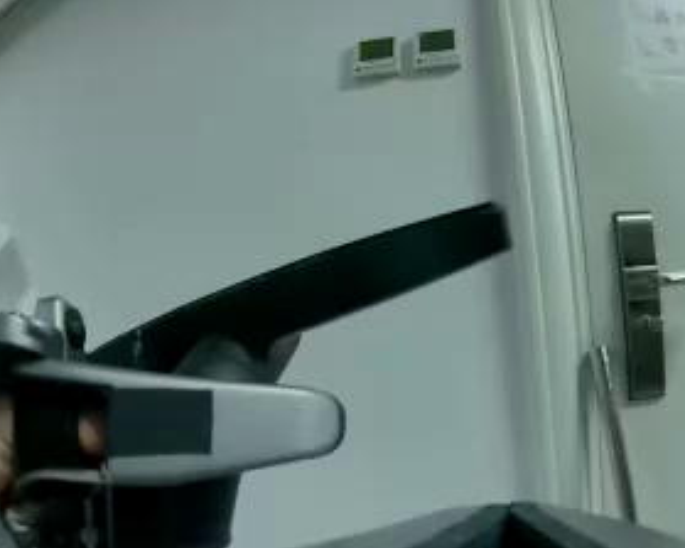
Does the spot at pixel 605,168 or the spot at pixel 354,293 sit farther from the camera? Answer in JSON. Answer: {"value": "spot at pixel 605,168"}
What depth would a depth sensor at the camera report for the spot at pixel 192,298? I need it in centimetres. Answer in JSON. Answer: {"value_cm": 76.6}
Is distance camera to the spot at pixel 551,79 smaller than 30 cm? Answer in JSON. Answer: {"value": false}
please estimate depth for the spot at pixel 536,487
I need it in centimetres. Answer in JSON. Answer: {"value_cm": 49.4}
